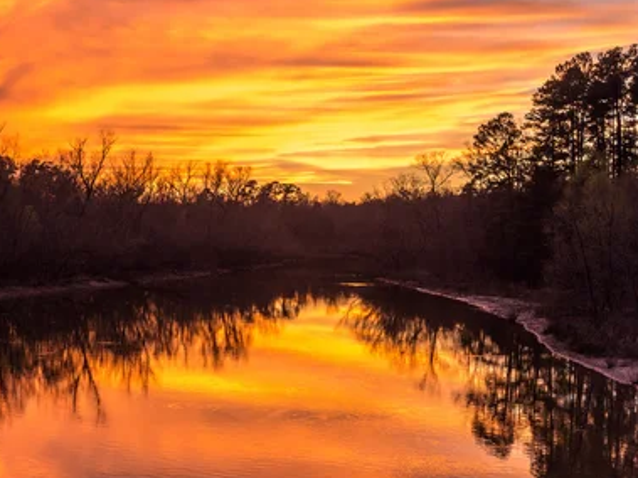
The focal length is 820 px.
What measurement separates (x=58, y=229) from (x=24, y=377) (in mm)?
36773

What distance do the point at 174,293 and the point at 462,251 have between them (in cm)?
2460

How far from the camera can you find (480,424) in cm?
2017

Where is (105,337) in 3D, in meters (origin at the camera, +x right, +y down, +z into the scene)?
(-9.20, 4.24, 34.75)

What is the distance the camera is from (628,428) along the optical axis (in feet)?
64.9

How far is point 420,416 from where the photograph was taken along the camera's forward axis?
826 inches

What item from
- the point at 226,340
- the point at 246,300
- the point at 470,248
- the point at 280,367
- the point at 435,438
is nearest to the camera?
the point at 435,438

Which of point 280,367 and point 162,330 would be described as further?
point 162,330

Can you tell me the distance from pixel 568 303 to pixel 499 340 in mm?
7006

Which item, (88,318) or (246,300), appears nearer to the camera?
(88,318)

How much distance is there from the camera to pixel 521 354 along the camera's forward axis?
31.6m

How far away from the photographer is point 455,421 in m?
20.5

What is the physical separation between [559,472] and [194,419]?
844 centimetres

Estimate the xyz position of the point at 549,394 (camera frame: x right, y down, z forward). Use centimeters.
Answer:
(659, 447, 2397)

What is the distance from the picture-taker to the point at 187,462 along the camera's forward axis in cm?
1578

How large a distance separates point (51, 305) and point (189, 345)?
18.1 meters

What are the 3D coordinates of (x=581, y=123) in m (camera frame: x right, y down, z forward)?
(18.40, -8.10, 59.04)

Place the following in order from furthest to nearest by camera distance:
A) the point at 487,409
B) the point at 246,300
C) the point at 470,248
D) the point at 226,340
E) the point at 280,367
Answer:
the point at 470,248
the point at 246,300
the point at 226,340
the point at 280,367
the point at 487,409

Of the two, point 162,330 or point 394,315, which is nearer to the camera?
point 162,330

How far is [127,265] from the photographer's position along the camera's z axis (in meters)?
70.7

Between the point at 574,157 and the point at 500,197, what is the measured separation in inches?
227

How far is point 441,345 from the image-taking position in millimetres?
34643

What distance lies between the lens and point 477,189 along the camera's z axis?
6823 centimetres
